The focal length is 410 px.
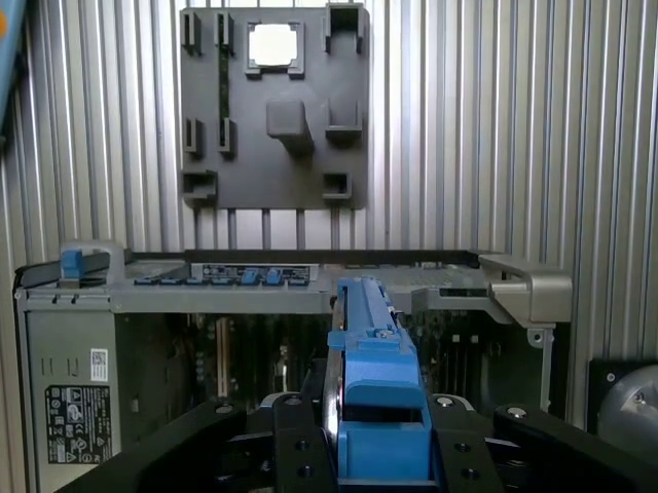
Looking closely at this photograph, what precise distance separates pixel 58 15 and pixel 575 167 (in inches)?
23.64

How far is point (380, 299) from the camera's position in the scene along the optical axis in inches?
6.45

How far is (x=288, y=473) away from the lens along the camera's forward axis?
7.9 centimetres

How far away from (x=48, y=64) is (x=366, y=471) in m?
0.55

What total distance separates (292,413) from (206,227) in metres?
0.39

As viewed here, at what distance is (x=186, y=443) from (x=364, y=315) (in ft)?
0.24

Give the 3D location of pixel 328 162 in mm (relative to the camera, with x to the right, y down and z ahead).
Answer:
(0, -98, 448)

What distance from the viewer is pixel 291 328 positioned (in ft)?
1.50

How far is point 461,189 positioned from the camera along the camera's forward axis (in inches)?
17.91

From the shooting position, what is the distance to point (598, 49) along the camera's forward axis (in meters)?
0.45

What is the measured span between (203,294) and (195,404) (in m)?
0.21

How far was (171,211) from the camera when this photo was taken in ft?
1.50

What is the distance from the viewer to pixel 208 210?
1.504 feet

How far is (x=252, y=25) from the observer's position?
0.43m

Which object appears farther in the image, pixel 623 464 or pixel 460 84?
pixel 460 84

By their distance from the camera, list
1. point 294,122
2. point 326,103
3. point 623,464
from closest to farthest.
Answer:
point 623,464 → point 294,122 → point 326,103

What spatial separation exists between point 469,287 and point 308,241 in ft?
0.66

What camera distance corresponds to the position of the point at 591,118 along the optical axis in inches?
17.72

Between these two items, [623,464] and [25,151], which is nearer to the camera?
[623,464]

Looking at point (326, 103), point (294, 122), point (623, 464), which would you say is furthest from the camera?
point (326, 103)

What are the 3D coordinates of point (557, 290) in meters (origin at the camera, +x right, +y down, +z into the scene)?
(0.169, 0.028, 0.298)

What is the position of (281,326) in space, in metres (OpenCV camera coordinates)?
(-0.053, 0.083, 0.457)
